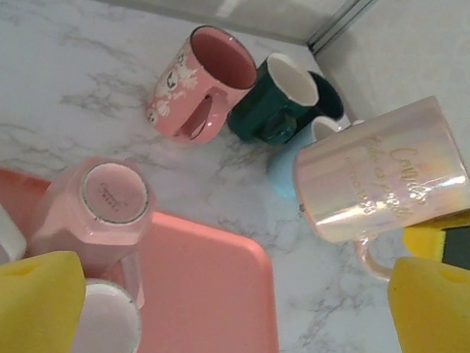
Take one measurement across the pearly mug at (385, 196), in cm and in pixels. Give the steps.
True size ~ 11.2 cm
Endpoints: (311, 227), (463, 164)
Apparent size = sqrt((463 - 311)**2 + (227 - 164)**2) = 165 px
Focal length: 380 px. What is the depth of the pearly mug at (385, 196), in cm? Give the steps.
Distance = focal length * true size / apparent size = 380 * 11.2 / 165 = 25.8 cm
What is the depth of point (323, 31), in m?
0.862
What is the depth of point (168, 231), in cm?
39.2
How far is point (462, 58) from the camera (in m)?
0.680
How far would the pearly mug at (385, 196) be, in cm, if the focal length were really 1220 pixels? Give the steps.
Distance = focal length * true size / apparent size = 1220 * 11.2 / 165 = 82.8 cm
